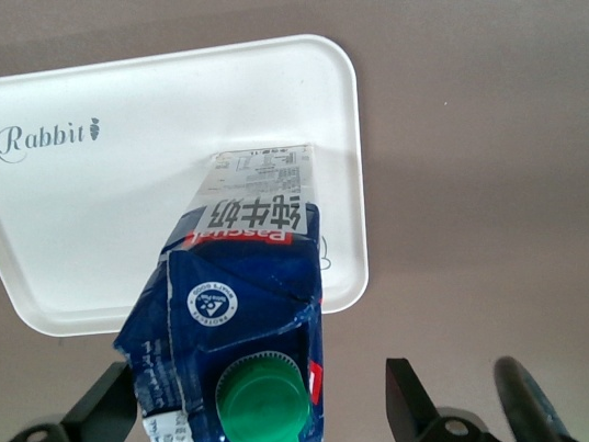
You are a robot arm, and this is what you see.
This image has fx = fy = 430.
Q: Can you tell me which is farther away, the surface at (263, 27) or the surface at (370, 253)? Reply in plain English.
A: That would be the surface at (370, 253).
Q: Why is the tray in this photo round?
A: The tray isn't round; it is rectangular with rounded corners.
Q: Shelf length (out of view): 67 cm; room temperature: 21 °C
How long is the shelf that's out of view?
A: 67 cm
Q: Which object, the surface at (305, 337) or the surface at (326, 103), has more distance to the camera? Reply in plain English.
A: My answer is the surface at (326, 103).
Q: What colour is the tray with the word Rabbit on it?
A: White
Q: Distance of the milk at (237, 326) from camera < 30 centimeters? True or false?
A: true
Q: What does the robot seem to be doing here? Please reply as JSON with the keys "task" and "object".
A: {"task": "handling a carton over or beside a tray", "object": "milk carton"}
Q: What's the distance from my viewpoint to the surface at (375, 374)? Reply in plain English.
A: The camera is 40.0 centimeters from the surface at (375, 374).
